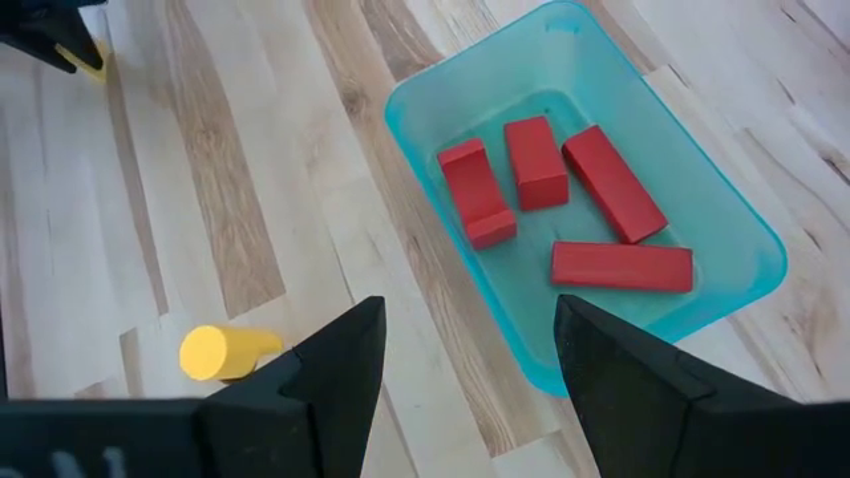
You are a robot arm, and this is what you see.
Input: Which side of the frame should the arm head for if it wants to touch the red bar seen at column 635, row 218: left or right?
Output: right
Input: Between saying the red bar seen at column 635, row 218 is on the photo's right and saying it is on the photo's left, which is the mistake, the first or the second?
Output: the second
